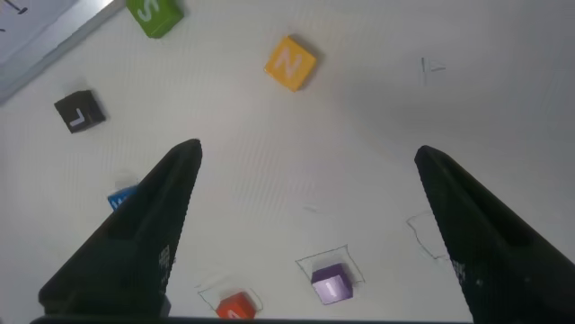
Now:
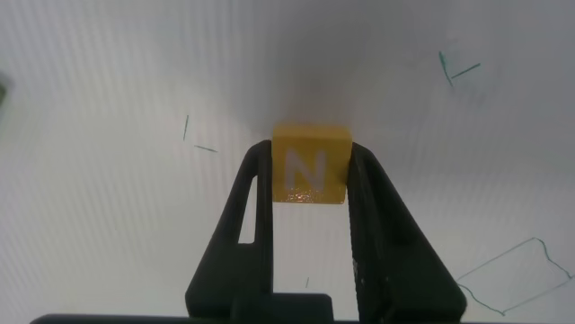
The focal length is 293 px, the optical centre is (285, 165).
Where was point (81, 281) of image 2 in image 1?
[165, 149]
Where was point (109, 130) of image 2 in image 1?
[227, 52]
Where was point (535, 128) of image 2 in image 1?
[469, 116]
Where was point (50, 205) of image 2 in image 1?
[173, 90]
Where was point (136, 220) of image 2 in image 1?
[218, 114]
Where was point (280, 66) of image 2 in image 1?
[332, 40]
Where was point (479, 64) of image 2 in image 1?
[440, 67]
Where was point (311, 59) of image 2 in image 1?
[349, 41]
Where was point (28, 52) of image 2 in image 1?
[205, 0]
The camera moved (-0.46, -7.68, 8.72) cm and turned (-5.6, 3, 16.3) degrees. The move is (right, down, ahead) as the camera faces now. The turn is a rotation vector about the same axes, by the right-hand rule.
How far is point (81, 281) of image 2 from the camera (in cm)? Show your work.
Match in image 1: (165, 149)
Lens distortion: small
Corrected for the turn = (165, 149) rotated by (5.6, -3, -16.3) degrees = (143, 157)
Parallax in y = 157 - 281 = -124 px
Pixels from centre = 157 - 165 = -8 px
Depth = (focal length * move down - pixels from centre * move ahead) / parallax = (293 * (-7.68) - (-8) * 8.72) / (-124) = (-2250.24 - (-69.76)) / (-124) = -2180.48 / (-124) = 17.6 cm
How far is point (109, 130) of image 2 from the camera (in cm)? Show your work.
Match in image 1: (227, 52)
Lens distortion: small
Corrected for the turn = (227, 52) rotated by (5.6, -3, -16.3) degrees = (173, 41)
Parallax in y = 41 - 130 = -89 px
Pixels from centre = 41 - 165 = -124 px
Depth = (focal length * move down - pixels from centre * move ahead) / parallax = (293 * (-7.68) - (-124) * 8.72) / (-89) = (-2250.24 - (-1081.28)) / (-89) = -1168.96 / (-89) = 13.1 cm
